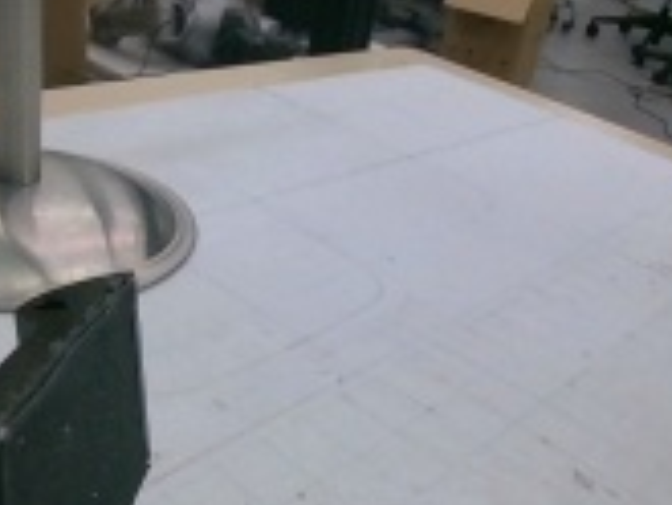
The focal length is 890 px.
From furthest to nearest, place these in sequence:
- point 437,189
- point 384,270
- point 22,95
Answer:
point 437,189 > point 384,270 > point 22,95

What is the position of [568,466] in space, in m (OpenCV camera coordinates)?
(0.078, 0.072, 0.291)

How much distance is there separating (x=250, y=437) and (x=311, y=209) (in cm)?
18.1

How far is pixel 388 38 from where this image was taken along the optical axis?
11.291 feet

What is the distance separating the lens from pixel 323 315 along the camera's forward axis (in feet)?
1.153

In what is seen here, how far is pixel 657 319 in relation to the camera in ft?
1.301

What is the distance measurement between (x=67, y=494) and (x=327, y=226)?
0.352m

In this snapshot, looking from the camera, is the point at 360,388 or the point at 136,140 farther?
the point at 136,140

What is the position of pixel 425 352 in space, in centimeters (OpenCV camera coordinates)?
(3.5, 3.9, 34.0)

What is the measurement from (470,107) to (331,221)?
0.254 metres

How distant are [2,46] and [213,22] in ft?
7.599

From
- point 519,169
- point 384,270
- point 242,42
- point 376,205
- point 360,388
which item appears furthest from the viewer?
point 242,42

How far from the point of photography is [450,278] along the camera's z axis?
397 mm

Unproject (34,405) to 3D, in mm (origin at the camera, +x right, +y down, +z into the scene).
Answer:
(-25, 12, 72)

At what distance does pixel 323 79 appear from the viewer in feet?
2.110

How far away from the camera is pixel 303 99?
589 millimetres

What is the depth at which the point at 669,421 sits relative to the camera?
12.76 inches

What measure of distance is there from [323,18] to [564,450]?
1.343 meters

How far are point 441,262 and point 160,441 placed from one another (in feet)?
0.603

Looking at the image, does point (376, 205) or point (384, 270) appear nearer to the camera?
point (384, 270)

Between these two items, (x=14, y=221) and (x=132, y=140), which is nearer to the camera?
(x=14, y=221)

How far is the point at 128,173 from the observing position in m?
0.432

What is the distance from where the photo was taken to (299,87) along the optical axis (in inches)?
24.06
